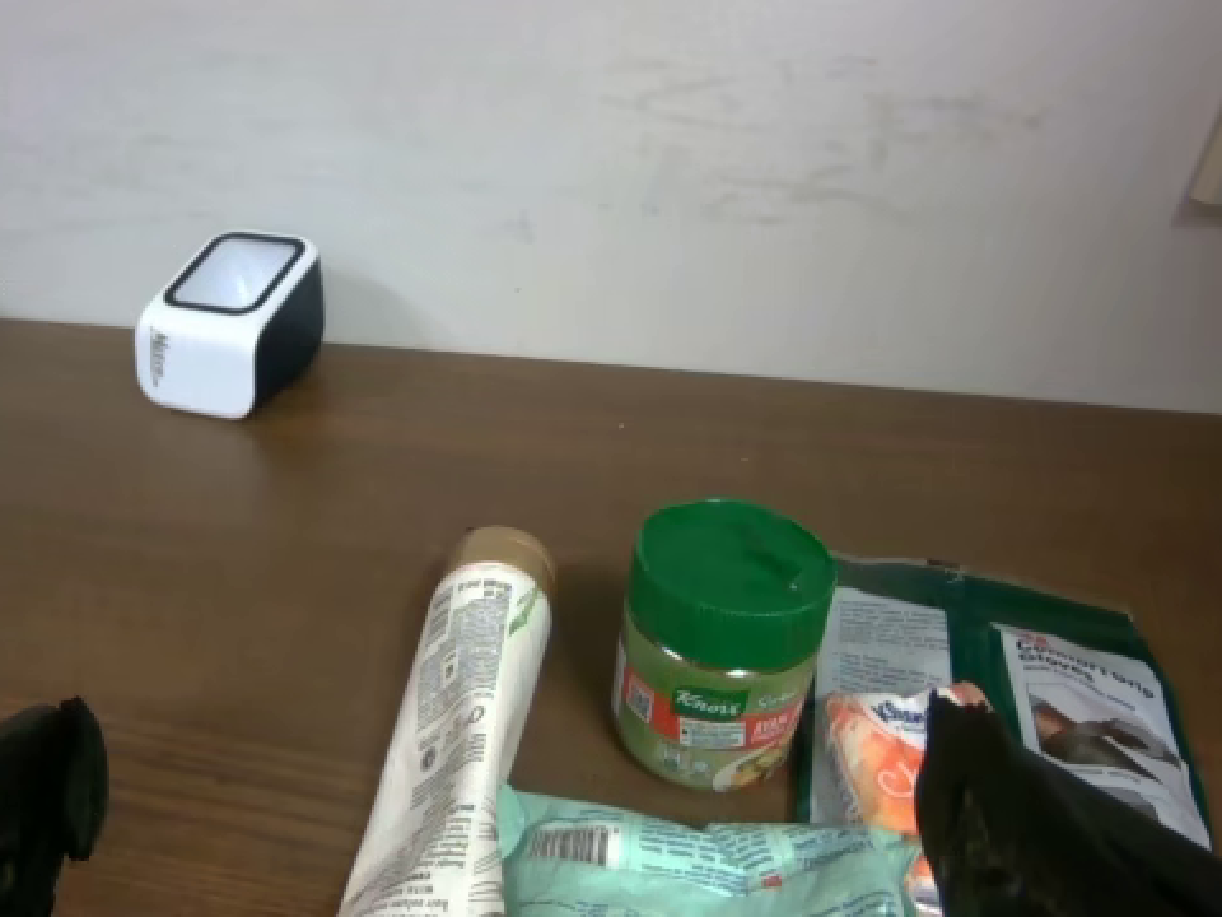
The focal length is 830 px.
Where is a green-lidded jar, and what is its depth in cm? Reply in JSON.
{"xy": [731, 587], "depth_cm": 26.1}
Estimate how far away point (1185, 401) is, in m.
0.574
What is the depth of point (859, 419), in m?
0.553
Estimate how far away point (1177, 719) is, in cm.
30.9
